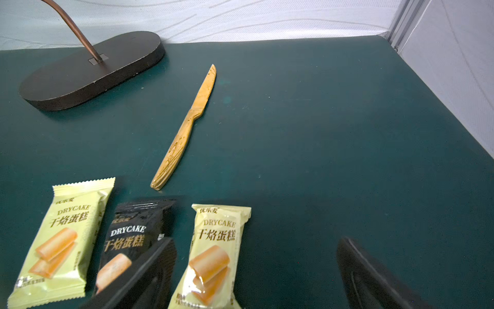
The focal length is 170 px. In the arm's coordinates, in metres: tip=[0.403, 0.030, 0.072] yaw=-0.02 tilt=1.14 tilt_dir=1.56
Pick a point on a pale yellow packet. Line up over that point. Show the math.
Pale yellow packet: at (213, 251)
Spot straight below the gripper: (257, 269)
Gap right in the picture ≈ -0.034 m
Gap up in the picture ≈ 0.008 m
Picture right, in the arm's axes = (cos(yaw), sin(yaw)) = (cos(-0.02), sin(-0.02)) = (1.000, -0.020)
Picture up, in the arm's axes = (-sin(yaw), cos(yaw)) = (0.020, 1.000)
Move = gap right * picture right + gap up * picture up = -0.034 * (1.000, -0.020) + 0.008 * (0.020, 1.000) = (-0.034, 0.009) m
New position = tip + move = (0.403, 0.030) + (-0.034, 0.009) = (0.369, 0.039) m
Distance to move = sqrt((-0.034)^2 + 0.009^2) = 0.035 m
Lined up before the move (within 0.02 m)? 0.035 >= 0.02, so no
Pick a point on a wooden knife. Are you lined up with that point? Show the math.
Wooden knife: at (184, 129)
Spot straight below the gripper: (257, 269)
Gap right in the picture ≈ -0.093 m
Gap up in the picture ≈ 0.144 m
Picture right, in the arm's axes = (cos(yaw), sin(yaw)) = (cos(-0.02), sin(-0.02)) = (1.000, -0.020)
Picture up, in the arm's axes = (-sin(yaw), cos(yaw)) = (0.020, 1.000)
Move = gap right * picture right + gap up * picture up = -0.093 * (1.000, -0.020) + 0.144 * (0.020, 1.000) = (-0.090, 0.146) m
New position = tip + move = (0.403, 0.030) + (-0.090, 0.146) = (0.313, 0.176) m
Distance to move = sqrt((-0.090)^2 + 0.146^2) = 0.172 m
Lined up (within 0.02 m)? 0.172 >= 0.02, so no
